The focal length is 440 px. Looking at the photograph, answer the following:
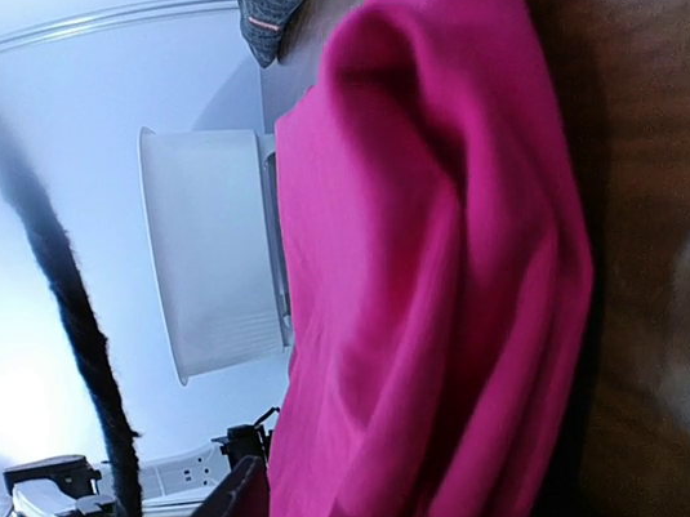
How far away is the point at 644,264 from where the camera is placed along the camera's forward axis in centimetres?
4.8

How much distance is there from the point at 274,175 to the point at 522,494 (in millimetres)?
516

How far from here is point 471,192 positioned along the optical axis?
6.0 cm

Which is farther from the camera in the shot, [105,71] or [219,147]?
[105,71]

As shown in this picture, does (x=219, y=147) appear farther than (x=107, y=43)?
No

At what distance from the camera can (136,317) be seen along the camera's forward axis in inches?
30.29

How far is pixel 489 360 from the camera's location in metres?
0.06

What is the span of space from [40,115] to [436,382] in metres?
0.92

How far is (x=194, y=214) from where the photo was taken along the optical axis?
19.98 inches

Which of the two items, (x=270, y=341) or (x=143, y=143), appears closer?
(x=143, y=143)

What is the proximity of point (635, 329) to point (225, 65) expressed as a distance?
856 mm

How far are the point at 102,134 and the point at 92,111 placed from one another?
53 millimetres

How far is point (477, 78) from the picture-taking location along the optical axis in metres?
0.06

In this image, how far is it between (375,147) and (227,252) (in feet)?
1.60

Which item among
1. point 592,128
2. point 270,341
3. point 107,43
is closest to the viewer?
point 592,128

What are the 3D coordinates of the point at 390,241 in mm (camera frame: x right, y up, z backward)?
(7, 3, -67)

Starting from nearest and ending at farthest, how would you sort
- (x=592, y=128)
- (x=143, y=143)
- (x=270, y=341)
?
(x=592, y=128) → (x=143, y=143) → (x=270, y=341)

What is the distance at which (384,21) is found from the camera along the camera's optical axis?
6.6 cm

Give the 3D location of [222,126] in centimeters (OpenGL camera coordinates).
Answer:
(-22.8, 24.1, -76.4)

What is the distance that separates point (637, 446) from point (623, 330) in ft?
0.06

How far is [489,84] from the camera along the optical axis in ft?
0.19

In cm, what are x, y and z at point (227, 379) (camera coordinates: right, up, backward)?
(-23.4, -24.0, -82.6)

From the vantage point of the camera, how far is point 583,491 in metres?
0.06
